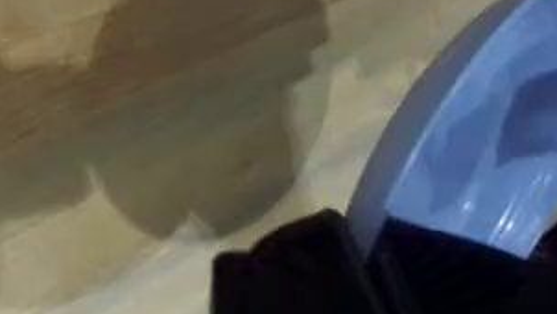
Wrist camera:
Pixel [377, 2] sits 48 centimetres from the camera.
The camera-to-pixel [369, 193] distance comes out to 19 centimetres.
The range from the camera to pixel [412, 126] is 19 centimetres.
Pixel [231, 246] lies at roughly 44 centimetres from the camera.
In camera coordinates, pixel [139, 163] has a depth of 38 centimetres.
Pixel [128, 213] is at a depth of 38 centimetres.
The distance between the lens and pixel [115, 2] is 34 centimetres.
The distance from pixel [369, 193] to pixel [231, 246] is 26 centimetres.
